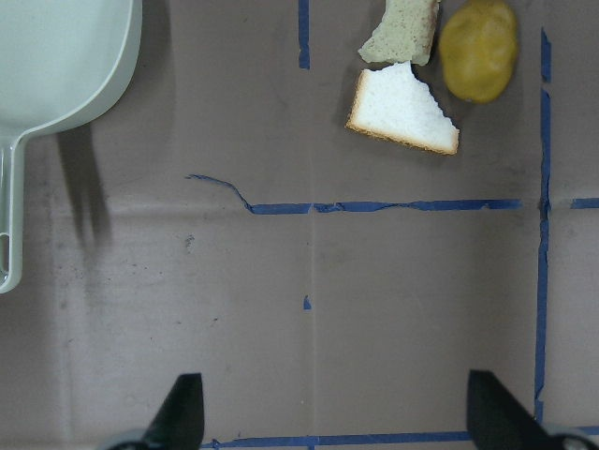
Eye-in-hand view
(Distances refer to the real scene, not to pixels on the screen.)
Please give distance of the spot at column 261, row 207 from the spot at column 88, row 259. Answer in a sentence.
The distance is about 17.9 cm.
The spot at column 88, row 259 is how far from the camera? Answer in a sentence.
I'd estimate 43.1 cm.
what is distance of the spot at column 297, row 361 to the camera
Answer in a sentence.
It's roughly 44.3 cm from the lens.
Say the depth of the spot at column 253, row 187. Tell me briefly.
About 42.9 cm.
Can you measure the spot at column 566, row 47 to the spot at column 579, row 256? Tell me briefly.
~20.8 cm
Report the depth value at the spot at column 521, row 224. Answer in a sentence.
It's about 43.7 cm away.
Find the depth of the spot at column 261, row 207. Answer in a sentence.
The camera is 43.0 cm from the spot at column 261, row 207.
